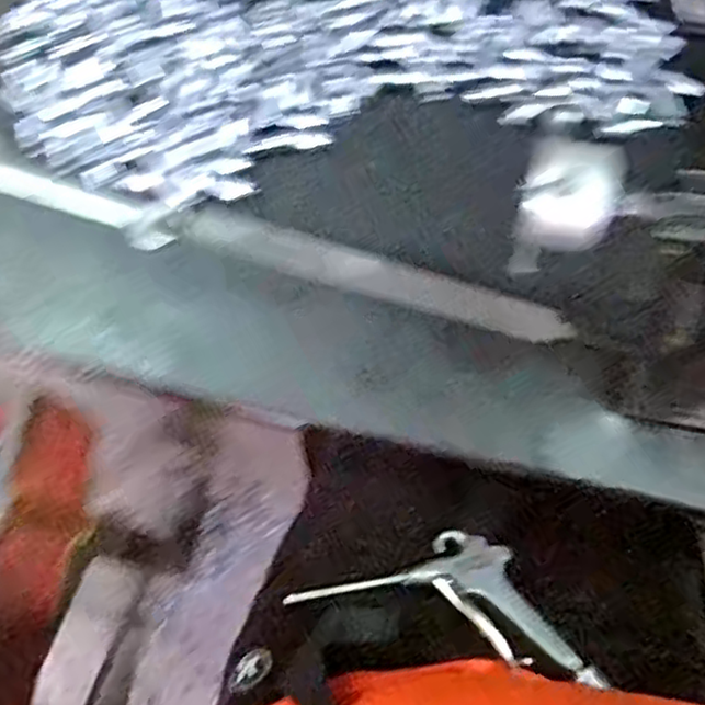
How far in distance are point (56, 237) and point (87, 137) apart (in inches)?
2.97

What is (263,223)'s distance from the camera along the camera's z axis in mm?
521

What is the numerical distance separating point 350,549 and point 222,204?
277 millimetres

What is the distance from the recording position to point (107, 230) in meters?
0.520

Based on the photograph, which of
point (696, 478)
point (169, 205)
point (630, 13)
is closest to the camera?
point (696, 478)

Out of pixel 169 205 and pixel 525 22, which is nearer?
pixel 169 205

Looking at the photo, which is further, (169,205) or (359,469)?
(359,469)

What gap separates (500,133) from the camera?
1.828 feet

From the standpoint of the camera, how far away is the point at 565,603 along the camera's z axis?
22.59 inches

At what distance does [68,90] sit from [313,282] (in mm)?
231

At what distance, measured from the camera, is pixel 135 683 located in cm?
96.6

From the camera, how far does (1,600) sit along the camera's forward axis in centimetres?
53.9

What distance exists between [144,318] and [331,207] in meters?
0.148

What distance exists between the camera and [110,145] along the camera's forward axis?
53.4cm

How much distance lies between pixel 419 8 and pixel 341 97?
0.100m

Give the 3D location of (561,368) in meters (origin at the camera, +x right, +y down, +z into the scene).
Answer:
(0.134, 0.010, 0.491)

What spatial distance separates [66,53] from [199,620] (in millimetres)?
723

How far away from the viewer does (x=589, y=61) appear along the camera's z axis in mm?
564

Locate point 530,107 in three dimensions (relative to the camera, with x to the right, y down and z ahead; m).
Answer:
(0.128, -0.177, 0.557)

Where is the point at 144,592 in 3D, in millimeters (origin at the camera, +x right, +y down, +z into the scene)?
(-273, 313, 983)

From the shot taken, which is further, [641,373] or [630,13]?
[630,13]

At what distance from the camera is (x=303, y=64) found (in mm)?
554

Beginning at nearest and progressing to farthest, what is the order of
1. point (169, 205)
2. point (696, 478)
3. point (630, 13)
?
point (696, 478), point (169, 205), point (630, 13)
